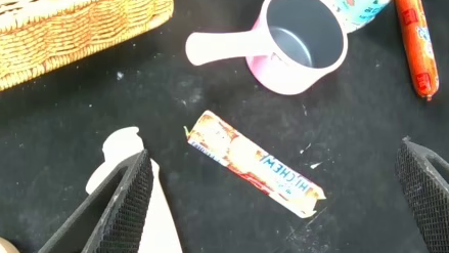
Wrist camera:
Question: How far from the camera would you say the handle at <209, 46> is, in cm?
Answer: 24.1 cm

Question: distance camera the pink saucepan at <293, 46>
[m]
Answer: 0.345 m

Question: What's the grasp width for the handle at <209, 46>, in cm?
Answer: 1.9 cm

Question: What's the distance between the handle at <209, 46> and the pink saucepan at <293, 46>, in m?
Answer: 0.134 m

